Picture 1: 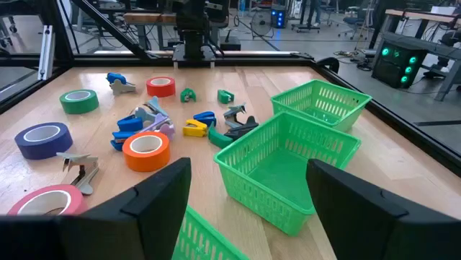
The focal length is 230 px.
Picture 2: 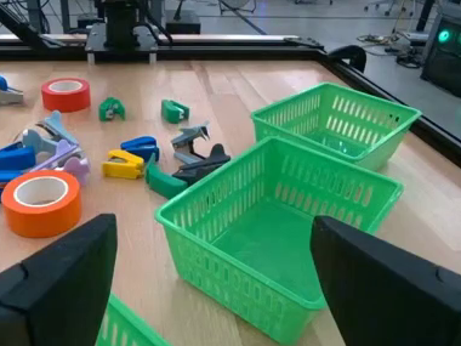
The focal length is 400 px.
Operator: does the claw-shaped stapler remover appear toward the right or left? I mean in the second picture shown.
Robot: Left
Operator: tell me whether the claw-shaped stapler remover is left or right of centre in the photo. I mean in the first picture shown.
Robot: Left
